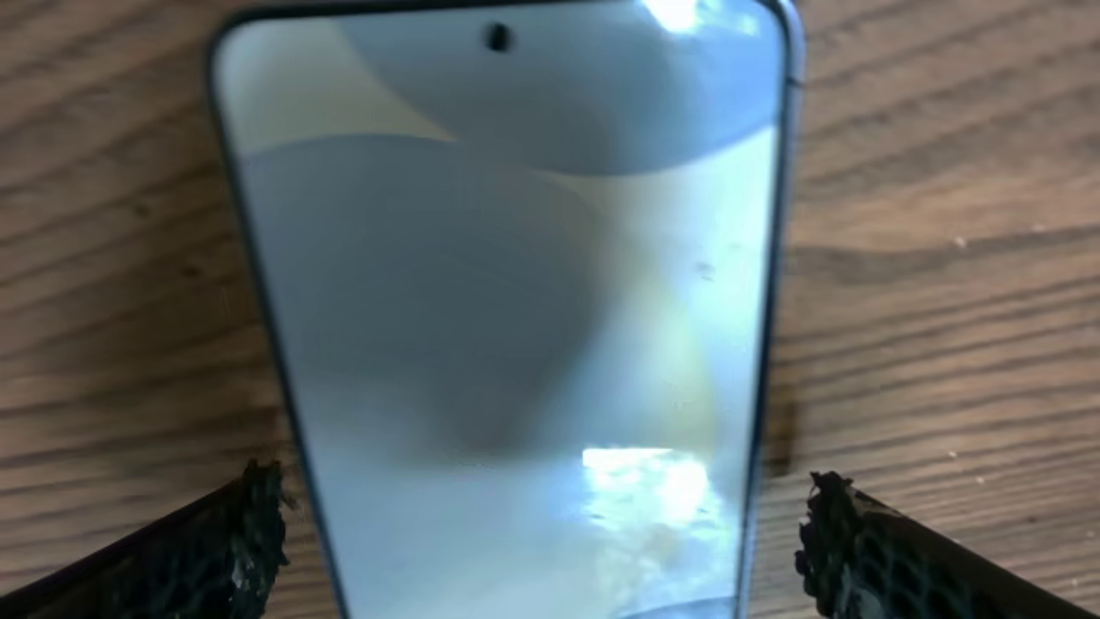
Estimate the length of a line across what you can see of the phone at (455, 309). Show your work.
Physical size ≈ 8.1 cm
Endpoints: (265, 309), (770, 309)
Size in the image = 770 - 265 = 505 px
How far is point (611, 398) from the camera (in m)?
0.095
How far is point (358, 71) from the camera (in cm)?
7.7
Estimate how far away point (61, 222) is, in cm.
8.3
